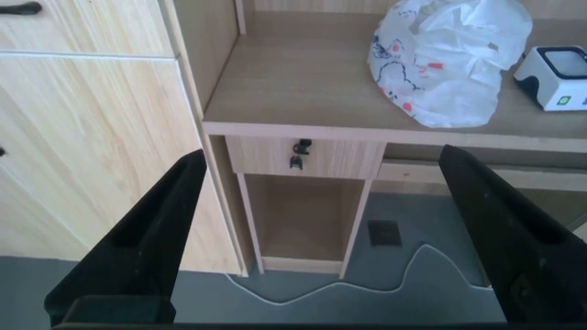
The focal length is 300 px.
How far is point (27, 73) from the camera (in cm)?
43.3
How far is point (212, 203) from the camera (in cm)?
64.2
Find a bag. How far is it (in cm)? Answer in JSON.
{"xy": [445, 44], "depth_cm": 40.8}
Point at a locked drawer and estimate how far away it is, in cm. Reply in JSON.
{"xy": [286, 156], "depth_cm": 54.0}
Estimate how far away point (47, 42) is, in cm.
39.6
